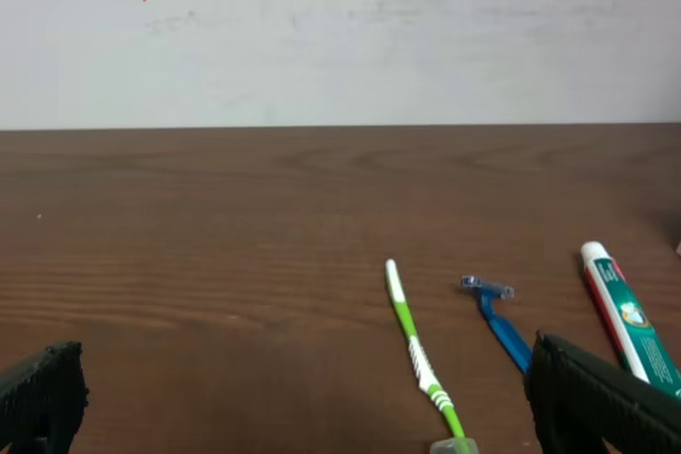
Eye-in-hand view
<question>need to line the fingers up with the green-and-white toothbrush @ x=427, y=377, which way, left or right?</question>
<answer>From what I can see, right.</answer>
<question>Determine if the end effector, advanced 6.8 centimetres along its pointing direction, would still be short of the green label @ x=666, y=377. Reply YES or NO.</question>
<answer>YES</answer>
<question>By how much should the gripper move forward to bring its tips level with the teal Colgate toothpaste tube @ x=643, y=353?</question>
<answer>Close to 13.6 centimetres.</answer>
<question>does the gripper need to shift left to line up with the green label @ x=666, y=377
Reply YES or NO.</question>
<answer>NO</answer>
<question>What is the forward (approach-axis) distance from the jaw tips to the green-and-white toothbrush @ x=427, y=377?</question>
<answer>The green-and-white toothbrush @ x=427, y=377 is 12.8 centimetres ahead.</answer>
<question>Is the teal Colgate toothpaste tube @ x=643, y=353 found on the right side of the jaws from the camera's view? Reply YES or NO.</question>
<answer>YES</answer>
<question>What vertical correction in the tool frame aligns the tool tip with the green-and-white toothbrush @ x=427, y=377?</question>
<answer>The up/down move of the end effector in its own frame that lines it up with the green-and-white toothbrush @ x=427, y=377 is 14.3 centimetres down.</answer>
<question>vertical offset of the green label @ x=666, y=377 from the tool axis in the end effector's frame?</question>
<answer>For the arm to point straight at the green label @ x=666, y=377, its up/down shift in gripper coordinates is 13.6 centimetres down.</answer>
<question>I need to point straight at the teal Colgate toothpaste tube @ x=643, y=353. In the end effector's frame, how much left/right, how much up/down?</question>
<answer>Shift 20.9 centimetres to the right and 13.2 centimetres down.</answer>
